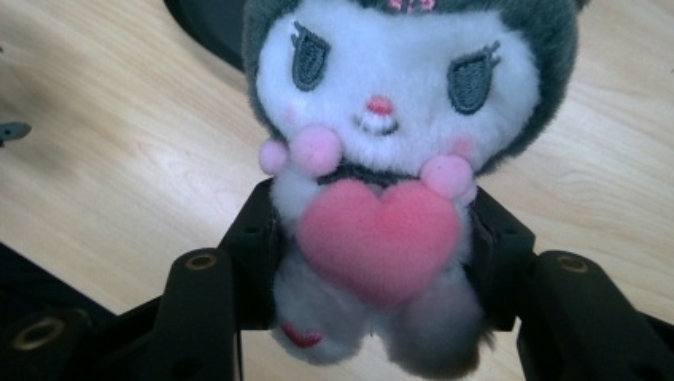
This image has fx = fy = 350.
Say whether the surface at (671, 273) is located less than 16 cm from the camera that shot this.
no
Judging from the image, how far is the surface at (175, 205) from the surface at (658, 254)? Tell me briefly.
A string stretched from the surface at (175, 205) to the surface at (658, 254) would measure 373 mm.
